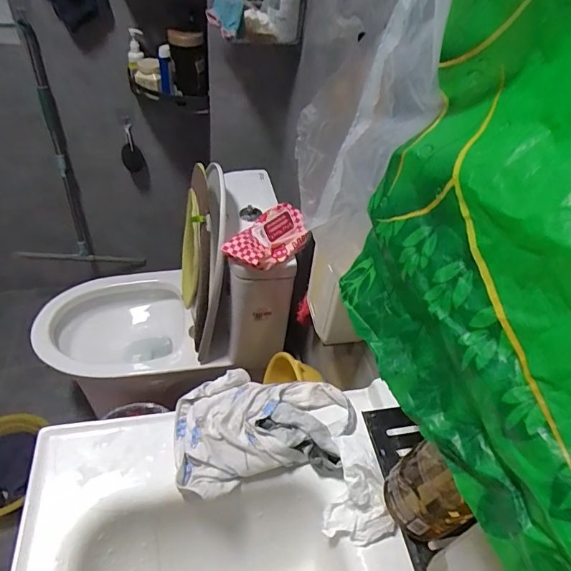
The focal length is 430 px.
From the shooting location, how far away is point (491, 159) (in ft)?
0.629

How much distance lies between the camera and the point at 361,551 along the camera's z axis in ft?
1.714

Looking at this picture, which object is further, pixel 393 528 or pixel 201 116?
pixel 201 116

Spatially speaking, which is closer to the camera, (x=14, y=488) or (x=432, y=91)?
(x=432, y=91)

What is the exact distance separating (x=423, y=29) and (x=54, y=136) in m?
1.251

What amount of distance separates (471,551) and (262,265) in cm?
65.2

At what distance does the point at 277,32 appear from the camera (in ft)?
3.473

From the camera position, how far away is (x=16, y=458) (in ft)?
3.911

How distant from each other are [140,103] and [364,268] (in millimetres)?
1075

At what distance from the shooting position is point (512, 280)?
17.9 cm

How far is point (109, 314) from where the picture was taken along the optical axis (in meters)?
1.324

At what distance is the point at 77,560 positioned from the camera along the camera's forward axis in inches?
19.44

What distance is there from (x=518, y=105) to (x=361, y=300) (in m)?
0.143

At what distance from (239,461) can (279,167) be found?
43.35 inches

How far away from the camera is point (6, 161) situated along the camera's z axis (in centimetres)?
129.2

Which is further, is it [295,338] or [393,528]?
[295,338]

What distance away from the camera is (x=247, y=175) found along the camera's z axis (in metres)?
1.160

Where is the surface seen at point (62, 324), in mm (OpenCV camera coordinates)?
(-671, 117, 1290)

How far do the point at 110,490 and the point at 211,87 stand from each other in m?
1.008

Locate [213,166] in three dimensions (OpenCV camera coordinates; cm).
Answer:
(-17.0, -28.1, 101.5)

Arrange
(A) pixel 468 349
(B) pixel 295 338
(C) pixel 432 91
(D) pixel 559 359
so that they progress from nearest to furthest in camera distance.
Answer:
(D) pixel 559 359, (A) pixel 468 349, (C) pixel 432 91, (B) pixel 295 338

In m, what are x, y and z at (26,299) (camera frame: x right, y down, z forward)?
(-1.022, 0.055, 1.693)

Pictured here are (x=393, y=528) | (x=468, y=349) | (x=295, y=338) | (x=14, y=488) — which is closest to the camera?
(x=468, y=349)
